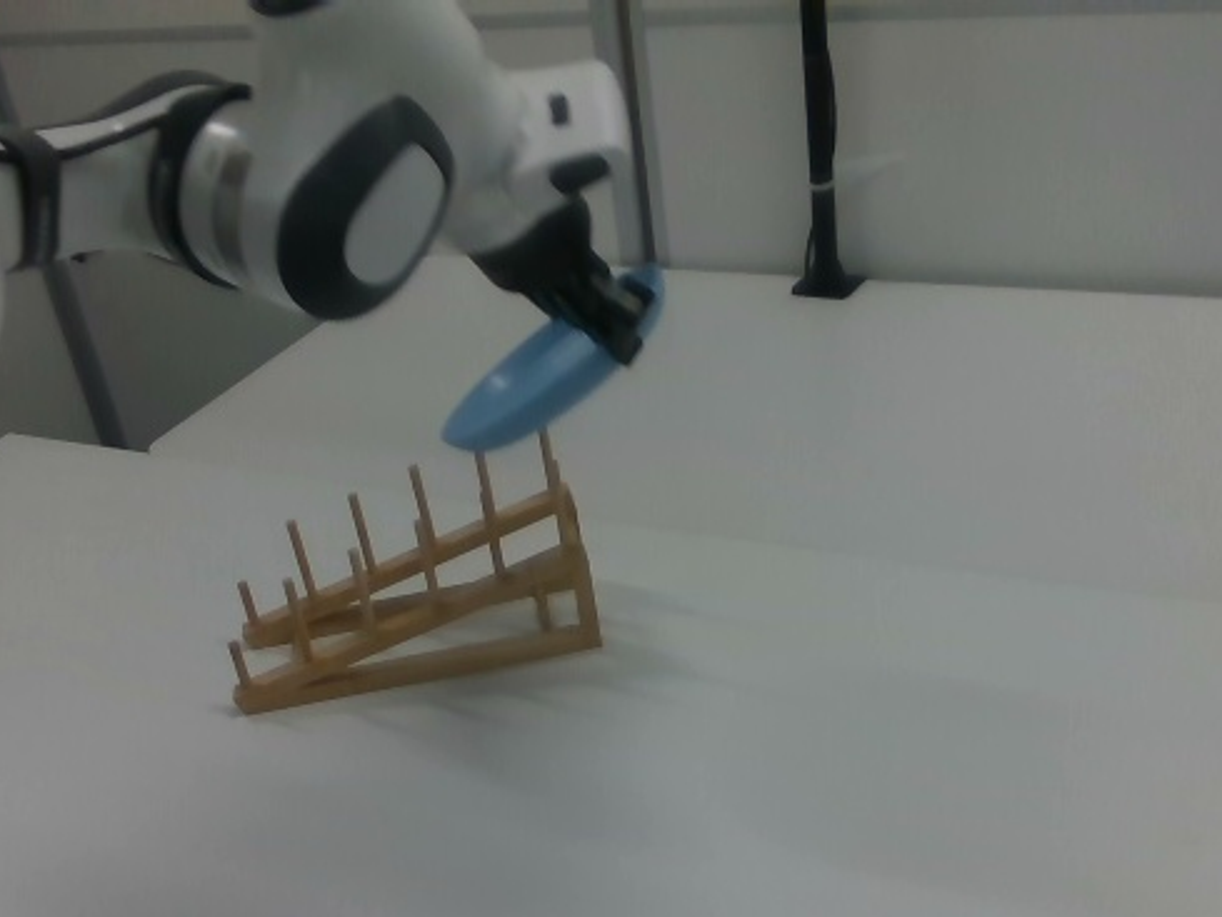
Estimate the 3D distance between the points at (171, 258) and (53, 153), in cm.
8.6
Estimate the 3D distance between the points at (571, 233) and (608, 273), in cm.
4.2
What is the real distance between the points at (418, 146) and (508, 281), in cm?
16.0
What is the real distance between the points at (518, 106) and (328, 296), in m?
0.158
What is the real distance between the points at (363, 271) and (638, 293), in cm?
21.9
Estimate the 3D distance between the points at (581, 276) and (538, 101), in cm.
11.0
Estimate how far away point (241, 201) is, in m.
0.731
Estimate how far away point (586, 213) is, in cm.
88.8
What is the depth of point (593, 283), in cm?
90.7
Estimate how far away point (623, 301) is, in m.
0.909
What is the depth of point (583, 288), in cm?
90.4
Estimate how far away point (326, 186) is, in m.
0.717
